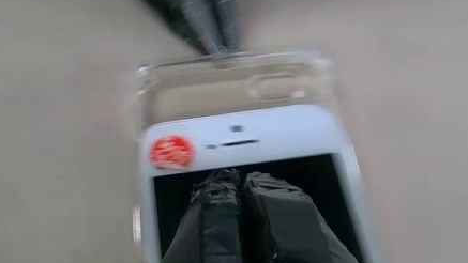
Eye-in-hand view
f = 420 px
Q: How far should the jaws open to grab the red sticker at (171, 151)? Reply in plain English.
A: 1.1 cm
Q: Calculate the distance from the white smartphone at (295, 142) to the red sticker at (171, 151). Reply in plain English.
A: Close to 3.3 cm.
